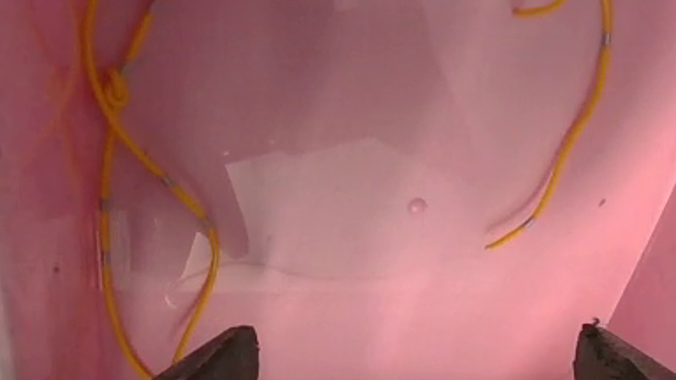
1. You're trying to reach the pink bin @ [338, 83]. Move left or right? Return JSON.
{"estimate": "left"}
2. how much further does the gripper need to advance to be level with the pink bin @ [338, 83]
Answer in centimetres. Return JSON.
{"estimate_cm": 4.0}
